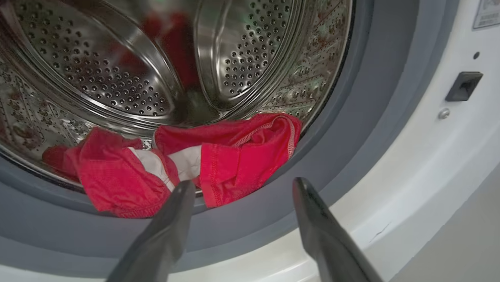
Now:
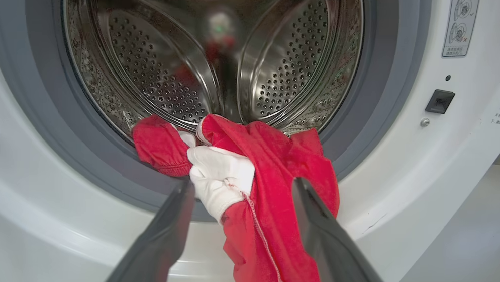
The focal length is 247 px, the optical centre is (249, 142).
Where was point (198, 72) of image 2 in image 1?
[144, 56]
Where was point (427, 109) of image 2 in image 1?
[448, 98]
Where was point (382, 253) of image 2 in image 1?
[387, 244]
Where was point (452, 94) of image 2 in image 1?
[478, 75]
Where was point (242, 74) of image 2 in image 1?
[200, 51]
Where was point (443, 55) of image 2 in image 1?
[475, 26]
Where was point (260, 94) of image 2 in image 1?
[225, 71]
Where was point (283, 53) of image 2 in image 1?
[245, 16]
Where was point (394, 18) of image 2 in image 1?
out of view
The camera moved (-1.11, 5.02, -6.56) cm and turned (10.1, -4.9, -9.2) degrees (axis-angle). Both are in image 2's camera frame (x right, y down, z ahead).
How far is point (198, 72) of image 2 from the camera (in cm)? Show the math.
In image 1: (144, 56)
Lens distortion: small
Corrected for the turn = (144, 56) rotated by (-10.1, 4.9, 9.2) degrees = (183, 91)
Disparity in y = 91 - 72 = 19 px
Pixels from centre = 91 - 142 = -51 px
Depth = (focal length * move down - pixels from centre * move ahead) / disparity = (247 * 5.02 - (-51) * (-6.56)) / 19 = (1239.94 - 334.56) / 19 = 905.38 / 19 = 47.7 cm
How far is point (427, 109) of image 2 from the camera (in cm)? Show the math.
In image 1: (448, 98)
Lens distortion: too large to triangulate
Depth: about 21.7 cm
